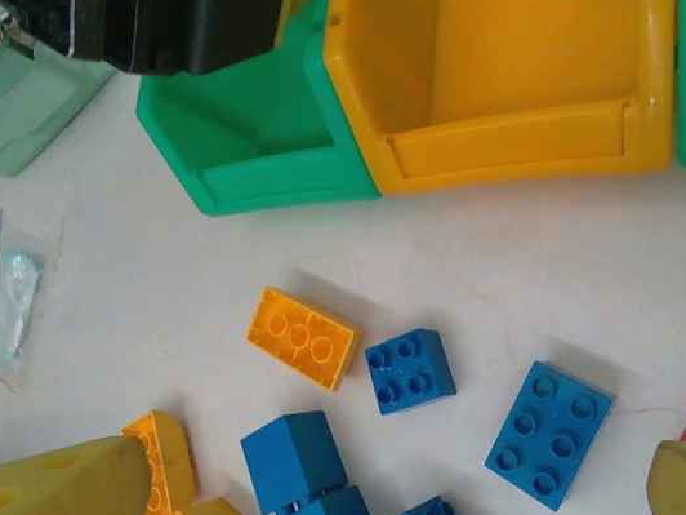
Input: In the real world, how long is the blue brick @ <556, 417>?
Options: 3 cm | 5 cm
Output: 5 cm
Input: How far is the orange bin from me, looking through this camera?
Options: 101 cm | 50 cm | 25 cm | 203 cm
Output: 25 cm
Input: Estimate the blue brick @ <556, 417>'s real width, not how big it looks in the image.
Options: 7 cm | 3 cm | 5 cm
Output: 3 cm
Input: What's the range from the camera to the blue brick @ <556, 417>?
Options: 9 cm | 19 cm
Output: 19 cm
